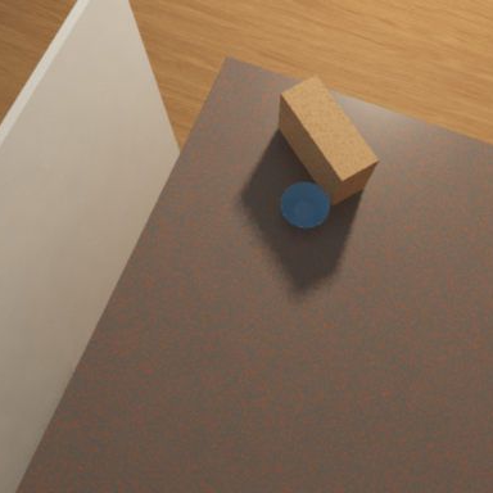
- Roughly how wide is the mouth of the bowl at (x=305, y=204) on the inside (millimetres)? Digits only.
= 93
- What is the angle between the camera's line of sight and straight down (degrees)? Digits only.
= 17
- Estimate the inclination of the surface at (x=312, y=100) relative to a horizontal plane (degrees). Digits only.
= 0
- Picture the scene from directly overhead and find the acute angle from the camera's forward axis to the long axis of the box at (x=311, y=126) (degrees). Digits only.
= 25
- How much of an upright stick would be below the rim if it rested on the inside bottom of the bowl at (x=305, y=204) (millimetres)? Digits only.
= 32
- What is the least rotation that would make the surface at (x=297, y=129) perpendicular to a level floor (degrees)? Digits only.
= 1
